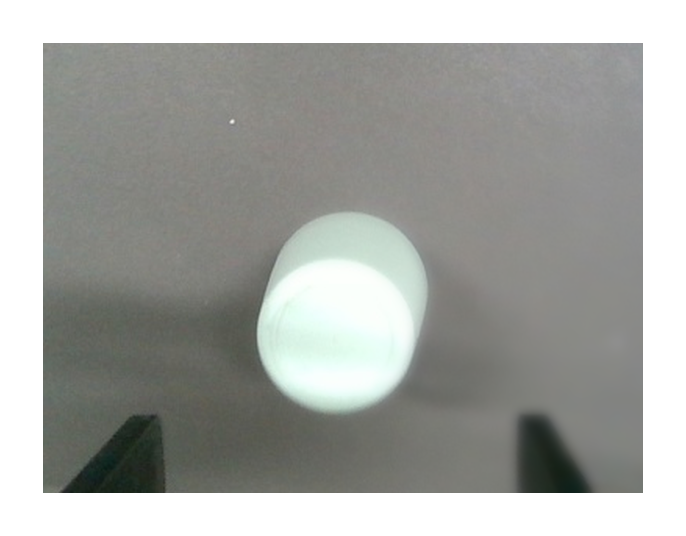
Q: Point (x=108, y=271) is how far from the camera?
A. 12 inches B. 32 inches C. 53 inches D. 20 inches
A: A
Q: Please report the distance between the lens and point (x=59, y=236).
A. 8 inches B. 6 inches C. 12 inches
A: C
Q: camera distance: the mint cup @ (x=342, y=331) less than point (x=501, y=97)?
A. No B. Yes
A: B
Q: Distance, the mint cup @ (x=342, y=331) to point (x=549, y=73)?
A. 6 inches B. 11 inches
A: A
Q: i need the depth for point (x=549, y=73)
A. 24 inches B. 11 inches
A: B
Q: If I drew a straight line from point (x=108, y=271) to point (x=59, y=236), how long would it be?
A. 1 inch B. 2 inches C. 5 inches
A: A
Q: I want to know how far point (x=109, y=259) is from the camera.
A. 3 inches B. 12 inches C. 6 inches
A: B
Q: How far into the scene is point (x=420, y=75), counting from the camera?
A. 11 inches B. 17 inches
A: A
